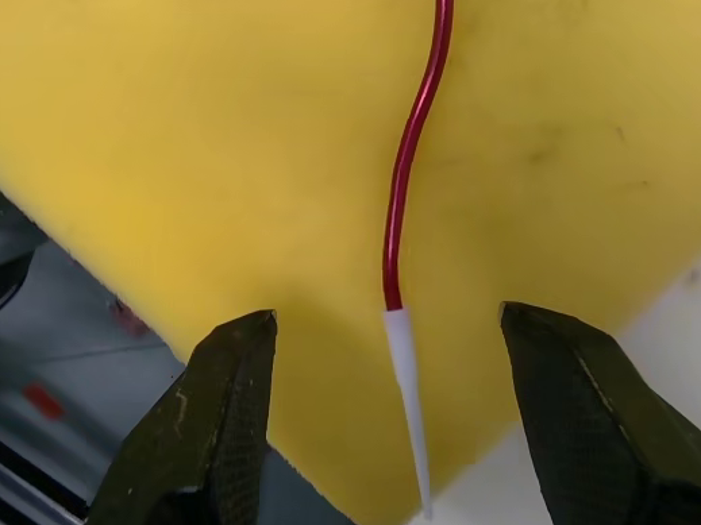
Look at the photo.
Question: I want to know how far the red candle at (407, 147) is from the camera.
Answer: 9.9 cm

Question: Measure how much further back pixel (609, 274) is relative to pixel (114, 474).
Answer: 4.3 cm

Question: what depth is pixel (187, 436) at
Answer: 6.5 cm

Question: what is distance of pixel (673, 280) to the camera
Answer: 10.6 cm

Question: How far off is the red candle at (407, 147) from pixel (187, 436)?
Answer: 6.3 cm

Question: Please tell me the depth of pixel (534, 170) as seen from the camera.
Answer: 10.1 cm

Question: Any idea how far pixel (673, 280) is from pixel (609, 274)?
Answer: 1.4 cm

